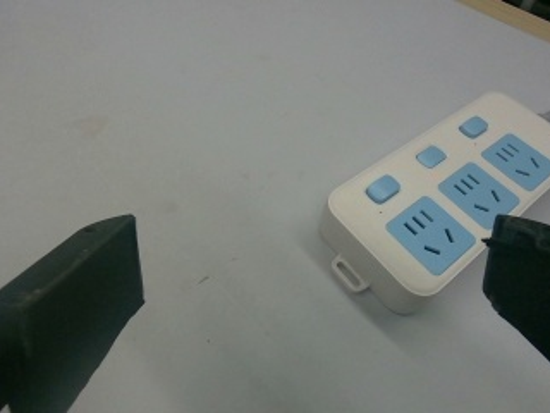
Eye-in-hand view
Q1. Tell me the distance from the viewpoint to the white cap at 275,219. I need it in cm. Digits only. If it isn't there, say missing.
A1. missing

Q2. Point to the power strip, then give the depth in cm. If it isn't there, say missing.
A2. 454,210, 19.3 centimetres

